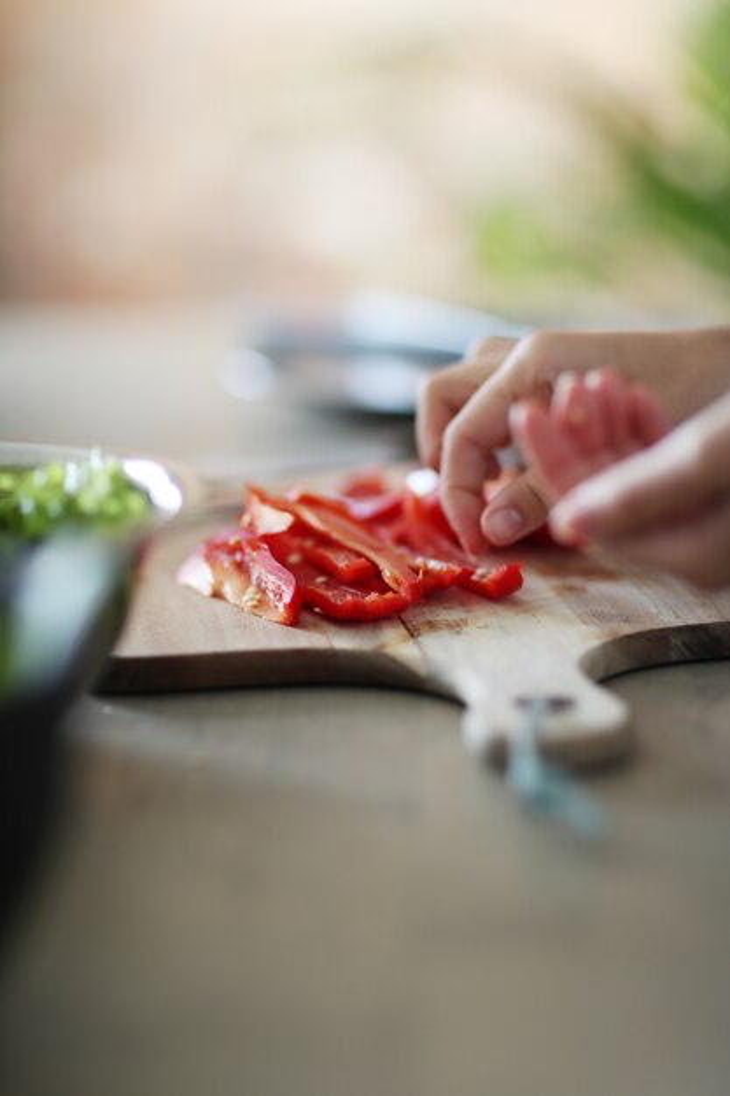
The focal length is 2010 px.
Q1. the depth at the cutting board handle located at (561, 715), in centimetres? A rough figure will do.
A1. 64 cm or so.

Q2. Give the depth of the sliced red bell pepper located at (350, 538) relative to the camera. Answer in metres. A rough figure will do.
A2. Its depth is about 0.79 m.

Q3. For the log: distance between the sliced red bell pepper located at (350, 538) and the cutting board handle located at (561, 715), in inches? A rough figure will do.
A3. It comes to 7 in.

